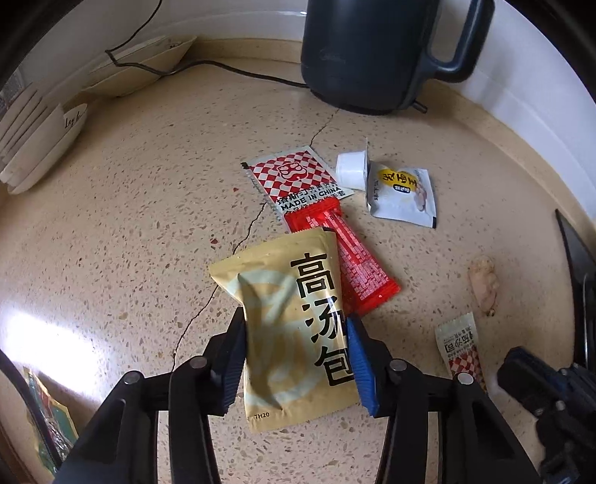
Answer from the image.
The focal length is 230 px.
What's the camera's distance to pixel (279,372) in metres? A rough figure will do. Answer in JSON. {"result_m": 0.10}
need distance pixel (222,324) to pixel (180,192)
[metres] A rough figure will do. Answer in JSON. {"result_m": 0.13}
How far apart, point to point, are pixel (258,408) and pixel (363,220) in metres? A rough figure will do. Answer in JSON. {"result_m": 0.16}
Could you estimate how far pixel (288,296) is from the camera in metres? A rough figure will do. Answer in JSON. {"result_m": 0.12}
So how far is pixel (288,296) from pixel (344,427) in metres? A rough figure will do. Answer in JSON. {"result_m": 0.10}
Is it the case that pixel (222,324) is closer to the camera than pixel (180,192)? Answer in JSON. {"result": true}
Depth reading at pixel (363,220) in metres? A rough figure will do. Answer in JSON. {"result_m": 0.19}
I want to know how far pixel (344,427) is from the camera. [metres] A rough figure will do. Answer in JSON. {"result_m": 0.11}
